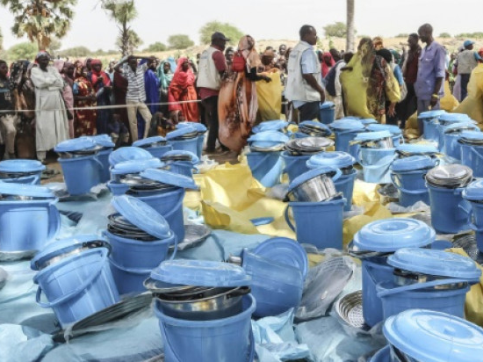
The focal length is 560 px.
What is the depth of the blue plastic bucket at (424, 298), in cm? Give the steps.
Endpoints: (376, 289), (469, 289)
Real span: about 37.4 cm
Apparent span = 469 - 376 = 93 px
Distance from the camera = focal length * real span / apparent span = 560 * 37.4 / 93 = 225.2 cm
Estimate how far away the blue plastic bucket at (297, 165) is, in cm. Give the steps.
Endpoints: (282, 156), (311, 156)
Real span: about 25.6 cm
Apparent span = 311 - 282 = 29 px
Distance from the camera = focal length * real span / apparent span = 560 * 25.6 / 29 = 494.3 cm
